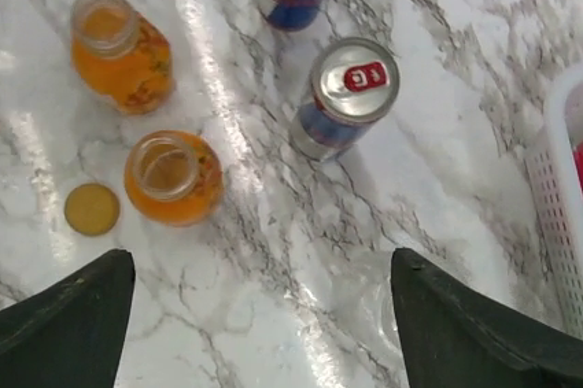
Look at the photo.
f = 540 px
Where would the jar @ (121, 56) be in the camera's coordinate system (x right, y up, z backward)? Give x, y, z in cm. (-10.2, 8.5, -34.0)
What translation vector, in cm, points from the camera to the silver lid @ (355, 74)? Axes: x right, y up, z backward. (4.2, 6.7, -31.0)
